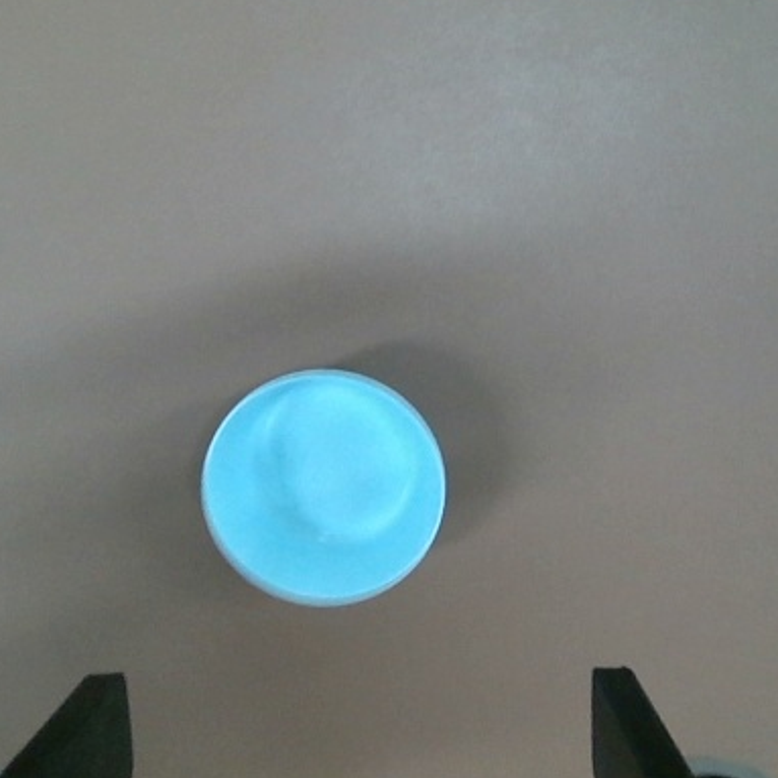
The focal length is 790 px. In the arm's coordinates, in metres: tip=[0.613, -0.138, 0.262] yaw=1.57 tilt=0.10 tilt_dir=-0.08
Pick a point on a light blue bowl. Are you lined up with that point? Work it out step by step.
Light blue bowl: at (323, 466)
Going straight down, the gripper lands at: (390, 415)
Error right in the picture ≈ -0.038 m
Error up in the picture ≈ -0.033 m
Picture right, in the arm's axes = (cos(yaw), sin(yaw)) = (cos(1.57), sin(1.57)) = (0.001, 1.000)
Picture up, in the arm's axes = (-sin(yaw), cos(yaw)) = (-1.000, 0.001)
Move = error right * picture right + error up * picture up = -0.038 * (0.001, 1.000) + (-0.033) * (-1.000, 0.001) = (0.033, -0.038) m
New position = tip + move = (0.613, -0.138) + (0.033, -0.038) = (0.646, -0.176) m
Distance to move = sqrt(0.033^2 + (-0.038)^2) = 0.050 m
Lined up (within 0.02 m)? 0.050 >= 0.02, so no
